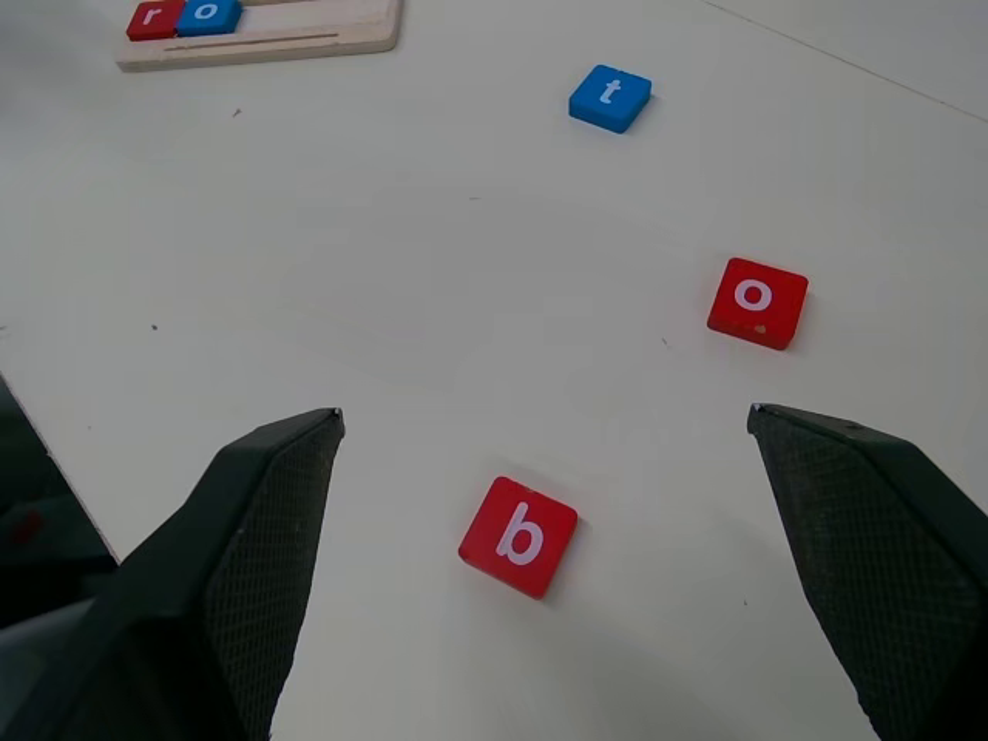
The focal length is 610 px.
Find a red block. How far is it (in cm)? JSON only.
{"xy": [519, 533], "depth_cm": 19.5}
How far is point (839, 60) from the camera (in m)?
0.29
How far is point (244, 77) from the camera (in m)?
0.34
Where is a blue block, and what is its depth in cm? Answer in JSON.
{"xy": [612, 96], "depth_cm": 28.4}
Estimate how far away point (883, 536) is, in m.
0.07
